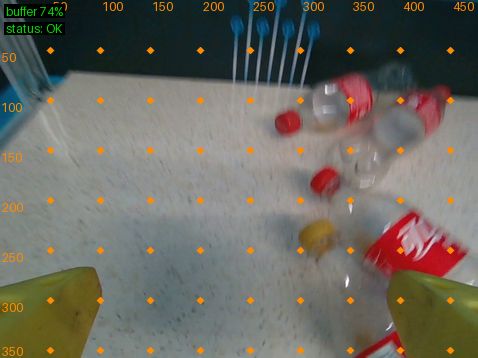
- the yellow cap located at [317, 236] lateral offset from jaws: Right by 5.8 cm.
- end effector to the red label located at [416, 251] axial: 9.6 cm.
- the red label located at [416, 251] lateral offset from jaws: Right by 12.5 cm.
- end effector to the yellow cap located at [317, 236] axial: 11.6 cm.
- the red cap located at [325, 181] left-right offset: Right by 7.7 cm.
